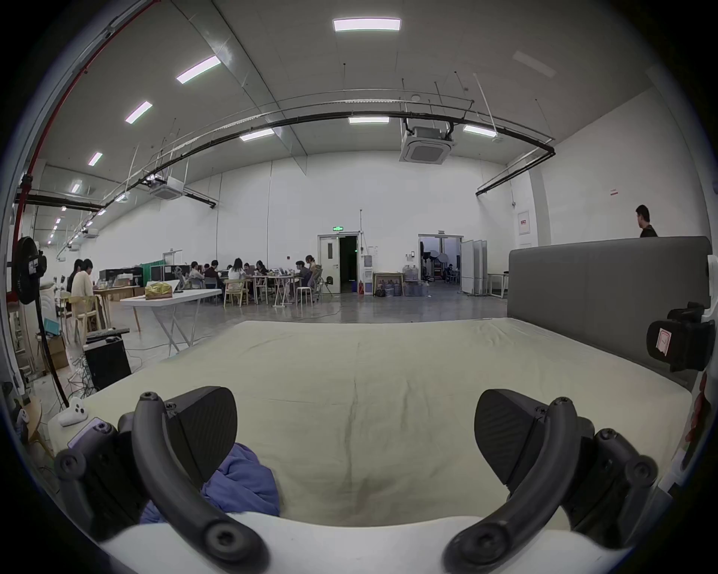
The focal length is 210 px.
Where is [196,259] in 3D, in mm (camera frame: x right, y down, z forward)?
(-7054, -1253, 7428)

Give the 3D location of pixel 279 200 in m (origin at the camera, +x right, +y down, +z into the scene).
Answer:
(-3.019, -3.313, 7.241)

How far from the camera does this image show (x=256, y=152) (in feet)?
20.464

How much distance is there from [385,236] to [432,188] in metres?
2.654

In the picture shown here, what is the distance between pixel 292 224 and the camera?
7.322 meters

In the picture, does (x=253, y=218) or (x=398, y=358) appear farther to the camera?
(x=253, y=218)

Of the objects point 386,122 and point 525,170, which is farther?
point 386,122

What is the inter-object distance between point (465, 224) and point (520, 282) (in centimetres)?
703.4

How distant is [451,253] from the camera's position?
25.817 ft

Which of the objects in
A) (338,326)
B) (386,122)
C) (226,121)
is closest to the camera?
(338,326)

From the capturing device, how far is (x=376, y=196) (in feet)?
23.527

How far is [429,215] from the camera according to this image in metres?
7.186

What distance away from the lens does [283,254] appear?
24.357ft

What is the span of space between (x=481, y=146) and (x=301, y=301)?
8.125 meters

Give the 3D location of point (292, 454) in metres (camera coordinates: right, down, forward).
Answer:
(-0.130, 0.329, 0.320)

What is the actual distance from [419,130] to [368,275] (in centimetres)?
481.1

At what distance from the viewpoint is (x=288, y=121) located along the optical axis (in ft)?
9.930

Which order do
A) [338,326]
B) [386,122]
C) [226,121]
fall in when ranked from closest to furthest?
[338,326] < [226,121] < [386,122]

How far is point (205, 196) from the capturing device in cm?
663.2

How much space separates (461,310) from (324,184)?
6.265m

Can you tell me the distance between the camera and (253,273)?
558.5 cm

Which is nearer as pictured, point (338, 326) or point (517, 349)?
point (517, 349)

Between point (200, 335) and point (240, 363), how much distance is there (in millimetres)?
2579
